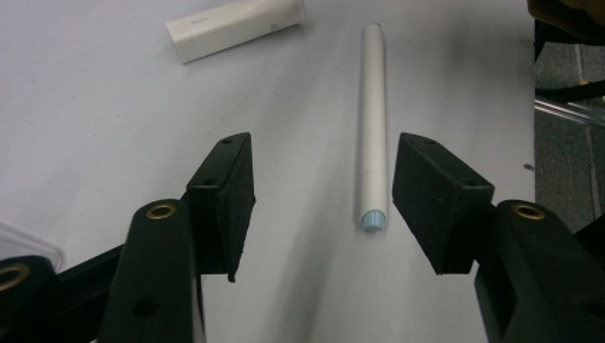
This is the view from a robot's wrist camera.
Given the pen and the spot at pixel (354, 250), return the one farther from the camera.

The pen

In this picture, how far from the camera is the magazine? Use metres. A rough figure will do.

Not in frame

